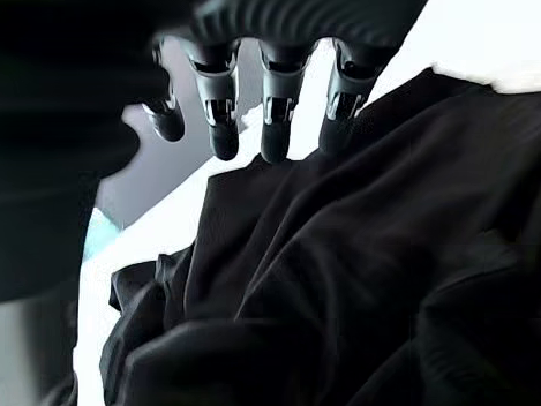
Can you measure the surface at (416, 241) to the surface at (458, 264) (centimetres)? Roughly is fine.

2 centimetres

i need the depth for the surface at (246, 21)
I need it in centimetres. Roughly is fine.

7 centimetres

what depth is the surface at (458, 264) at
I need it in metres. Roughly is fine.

0.16 metres

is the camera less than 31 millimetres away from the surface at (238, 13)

no

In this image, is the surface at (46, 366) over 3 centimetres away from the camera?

yes

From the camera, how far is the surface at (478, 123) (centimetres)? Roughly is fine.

22 centimetres

